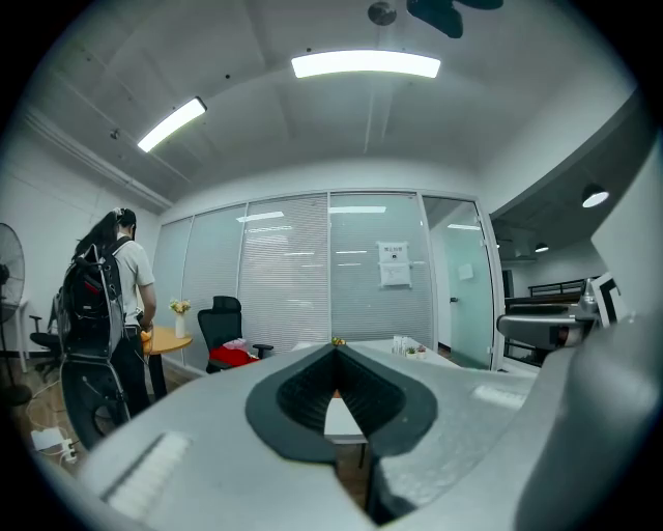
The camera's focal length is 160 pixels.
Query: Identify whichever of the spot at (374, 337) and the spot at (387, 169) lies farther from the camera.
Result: The spot at (387, 169)
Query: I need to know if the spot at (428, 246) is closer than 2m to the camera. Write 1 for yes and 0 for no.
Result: 1
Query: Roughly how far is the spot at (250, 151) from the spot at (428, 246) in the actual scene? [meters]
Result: ~2.92m
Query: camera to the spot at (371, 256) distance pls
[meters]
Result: ~1.58m
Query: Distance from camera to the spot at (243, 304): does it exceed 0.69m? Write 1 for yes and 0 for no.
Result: 1
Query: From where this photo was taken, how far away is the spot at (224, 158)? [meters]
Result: ~2.05m
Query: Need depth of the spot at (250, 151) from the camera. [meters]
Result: ~2.00m
